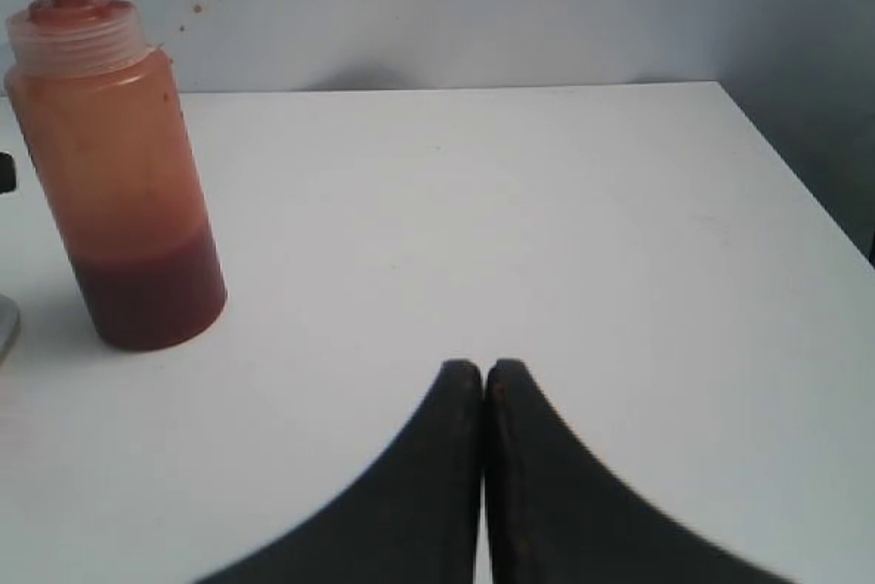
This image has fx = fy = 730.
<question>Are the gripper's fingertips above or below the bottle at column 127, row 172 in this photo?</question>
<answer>In the photo, the gripper's fingertips are below the bottle at column 127, row 172.</answer>
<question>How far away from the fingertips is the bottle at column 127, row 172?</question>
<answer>About 11.7 inches from the bottle at column 127, row 172.</answer>
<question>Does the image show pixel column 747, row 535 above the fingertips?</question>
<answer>No.</answer>
